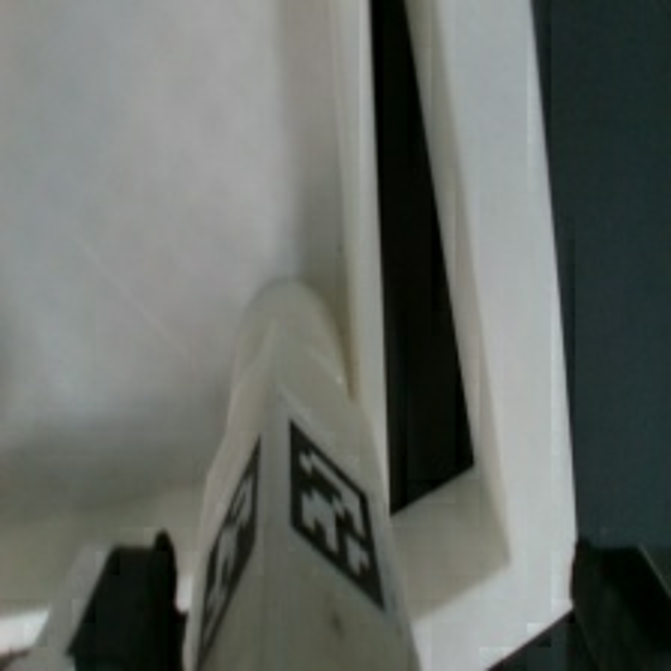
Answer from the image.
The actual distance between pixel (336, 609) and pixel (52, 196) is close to 4.1 inches.
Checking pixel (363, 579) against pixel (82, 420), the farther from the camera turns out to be pixel (82, 420).
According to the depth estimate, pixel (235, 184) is 5.2 inches from the camera.
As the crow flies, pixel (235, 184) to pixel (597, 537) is 6.0 inches.
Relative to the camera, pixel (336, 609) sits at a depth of 3.0 inches.
